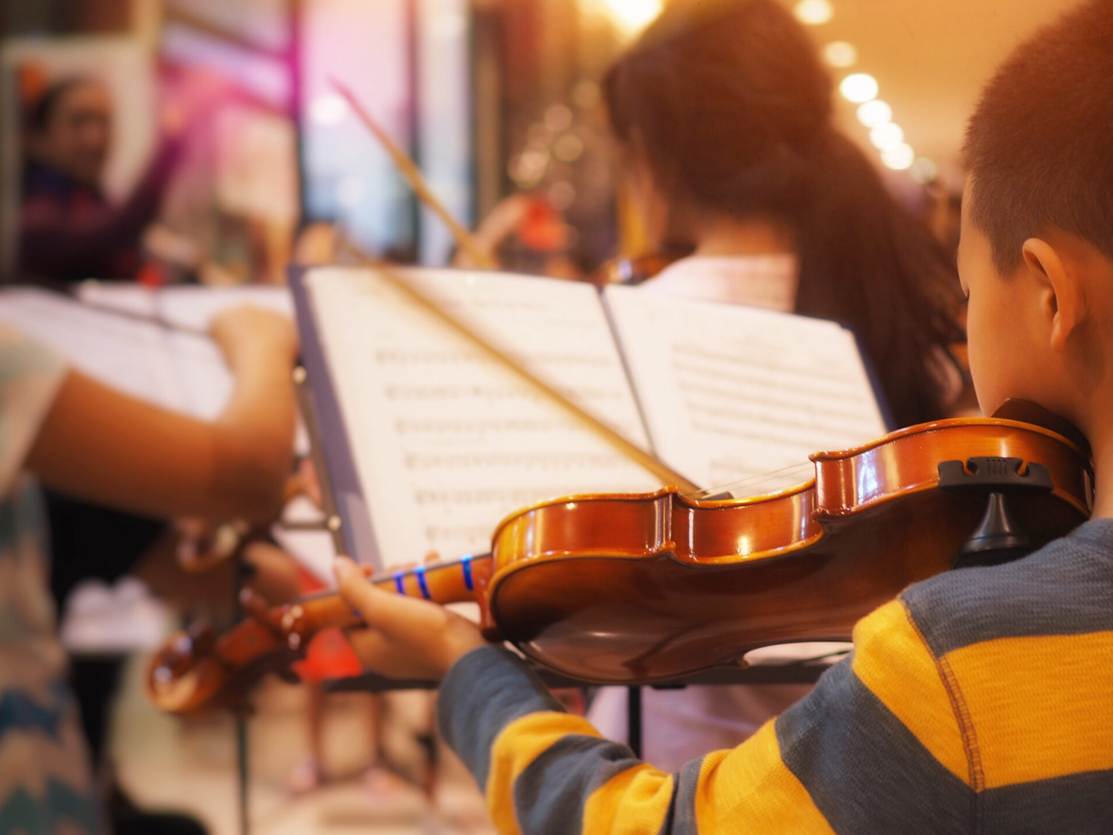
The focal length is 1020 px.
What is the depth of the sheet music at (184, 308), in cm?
111.5
